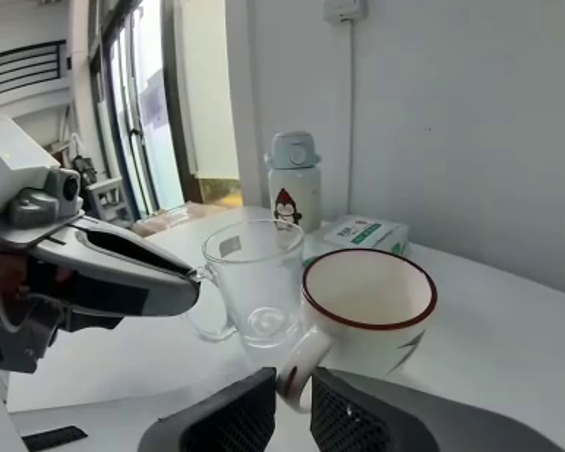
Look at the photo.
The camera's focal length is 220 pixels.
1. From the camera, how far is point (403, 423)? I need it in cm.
4.7 centimetres
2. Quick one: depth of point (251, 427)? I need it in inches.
2.7 inches
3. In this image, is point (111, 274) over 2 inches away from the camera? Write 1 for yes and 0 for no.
1
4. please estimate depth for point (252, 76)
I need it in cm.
59.1 centimetres
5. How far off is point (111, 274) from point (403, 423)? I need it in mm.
145 millimetres
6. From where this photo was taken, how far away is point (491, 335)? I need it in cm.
15.9 centimetres
